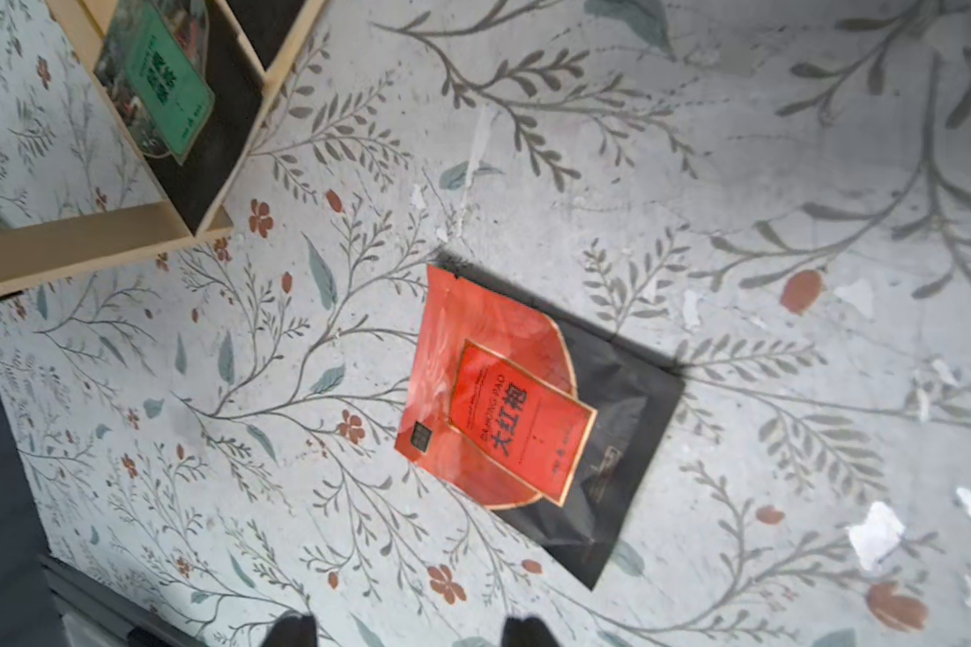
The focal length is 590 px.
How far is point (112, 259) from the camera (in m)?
0.237
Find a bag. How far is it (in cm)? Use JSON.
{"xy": [537, 413], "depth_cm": 19.8}
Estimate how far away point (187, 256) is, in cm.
31.2
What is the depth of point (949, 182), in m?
0.126
